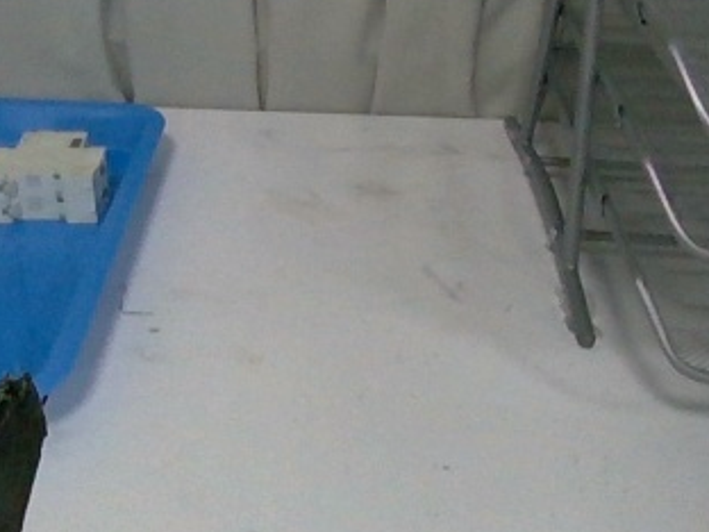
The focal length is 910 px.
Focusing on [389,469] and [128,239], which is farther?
[128,239]

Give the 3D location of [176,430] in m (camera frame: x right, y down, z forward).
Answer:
(-0.088, 0.080, 0.448)

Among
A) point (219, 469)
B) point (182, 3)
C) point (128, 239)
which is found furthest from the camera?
point (182, 3)

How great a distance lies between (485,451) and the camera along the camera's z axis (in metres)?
0.450

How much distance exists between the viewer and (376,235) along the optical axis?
596mm

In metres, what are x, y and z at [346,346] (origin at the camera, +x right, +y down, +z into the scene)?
(-0.005, 0.044, 0.507)

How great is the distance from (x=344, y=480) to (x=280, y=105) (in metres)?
0.375

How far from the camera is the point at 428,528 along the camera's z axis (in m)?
0.411

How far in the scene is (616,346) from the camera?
517 mm

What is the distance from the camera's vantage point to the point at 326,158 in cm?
67.9

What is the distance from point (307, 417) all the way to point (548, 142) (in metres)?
0.349

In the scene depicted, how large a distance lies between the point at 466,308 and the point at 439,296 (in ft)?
0.059

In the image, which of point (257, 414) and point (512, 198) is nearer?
point (257, 414)

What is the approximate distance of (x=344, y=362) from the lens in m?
0.496

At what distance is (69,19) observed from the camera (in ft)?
2.164

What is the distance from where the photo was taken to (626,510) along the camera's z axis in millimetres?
426

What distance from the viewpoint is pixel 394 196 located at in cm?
63.7

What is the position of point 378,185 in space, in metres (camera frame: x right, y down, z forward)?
(0.017, -0.058, 0.648)

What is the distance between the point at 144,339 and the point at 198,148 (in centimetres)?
22.1

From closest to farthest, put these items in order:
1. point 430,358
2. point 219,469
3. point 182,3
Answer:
point 219,469 < point 430,358 < point 182,3

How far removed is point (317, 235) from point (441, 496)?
0.219 m

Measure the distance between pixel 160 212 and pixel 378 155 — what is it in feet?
0.575

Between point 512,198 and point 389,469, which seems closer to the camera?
point 389,469
